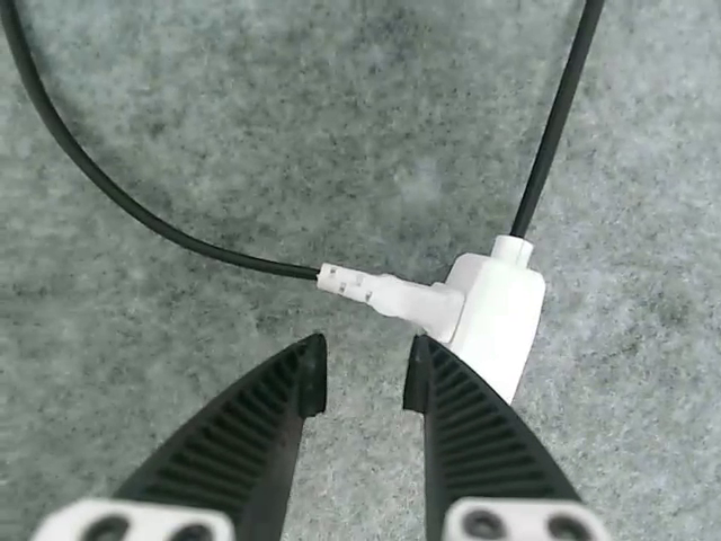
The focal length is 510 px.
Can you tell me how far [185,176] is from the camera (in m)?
0.143

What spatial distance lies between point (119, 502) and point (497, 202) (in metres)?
0.125

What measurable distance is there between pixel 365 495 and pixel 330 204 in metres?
0.096

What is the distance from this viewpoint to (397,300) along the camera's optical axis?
137 millimetres

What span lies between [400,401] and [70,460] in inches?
3.96

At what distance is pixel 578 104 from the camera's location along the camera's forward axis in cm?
15.6

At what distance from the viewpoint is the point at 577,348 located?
171 millimetres

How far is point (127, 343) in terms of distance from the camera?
148mm

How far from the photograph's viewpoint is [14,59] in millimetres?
132

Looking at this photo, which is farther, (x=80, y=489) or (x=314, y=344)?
(x=80, y=489)

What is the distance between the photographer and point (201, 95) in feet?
0.459

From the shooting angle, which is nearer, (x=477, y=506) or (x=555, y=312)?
(x=477, y=506)

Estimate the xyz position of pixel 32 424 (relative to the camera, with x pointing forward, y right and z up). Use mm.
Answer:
(147, -98, -44)

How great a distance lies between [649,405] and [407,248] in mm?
105

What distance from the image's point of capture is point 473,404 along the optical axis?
0.103 meters

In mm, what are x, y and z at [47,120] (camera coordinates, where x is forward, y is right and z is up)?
(134, -85, 40)

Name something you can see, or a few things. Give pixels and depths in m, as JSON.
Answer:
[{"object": "plug", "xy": [377, 292], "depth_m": 0.138}]

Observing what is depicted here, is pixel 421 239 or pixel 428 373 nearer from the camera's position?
pixel 428 373
